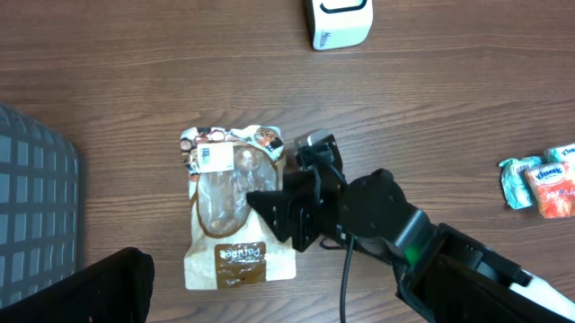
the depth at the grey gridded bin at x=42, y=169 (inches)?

12.4 inches

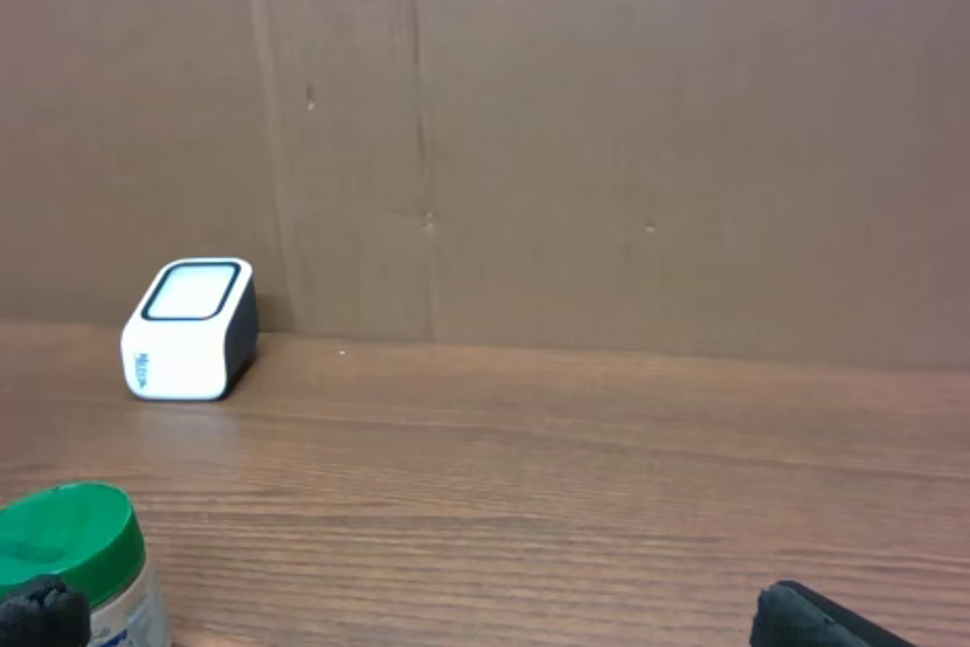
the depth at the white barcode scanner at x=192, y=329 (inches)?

21.5 inches

